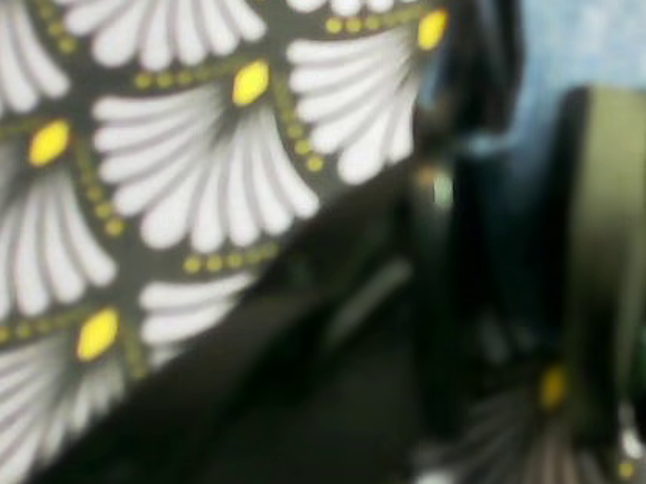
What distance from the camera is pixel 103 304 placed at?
0.124m

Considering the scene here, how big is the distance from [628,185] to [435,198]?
0.85 inches

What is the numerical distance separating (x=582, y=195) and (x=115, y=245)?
6.6cm

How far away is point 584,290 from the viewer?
0.093 m

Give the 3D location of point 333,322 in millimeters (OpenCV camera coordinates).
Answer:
(1, 7, 81)

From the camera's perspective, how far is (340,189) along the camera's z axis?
0.404 feet

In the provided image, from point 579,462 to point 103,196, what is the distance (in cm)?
7.5

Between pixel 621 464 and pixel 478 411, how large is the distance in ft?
0.069

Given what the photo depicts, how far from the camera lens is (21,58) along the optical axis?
0.132m

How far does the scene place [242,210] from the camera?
0.408 ft

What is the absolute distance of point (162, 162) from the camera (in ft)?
0.417

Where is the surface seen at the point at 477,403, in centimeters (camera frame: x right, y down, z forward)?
(2.1, 2.2, 11.3)

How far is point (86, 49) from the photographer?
13.1cm

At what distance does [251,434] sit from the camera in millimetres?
70

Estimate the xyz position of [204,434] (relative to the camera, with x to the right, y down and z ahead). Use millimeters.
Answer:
(-8, 14, 69)

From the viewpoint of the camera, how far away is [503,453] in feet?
0.373
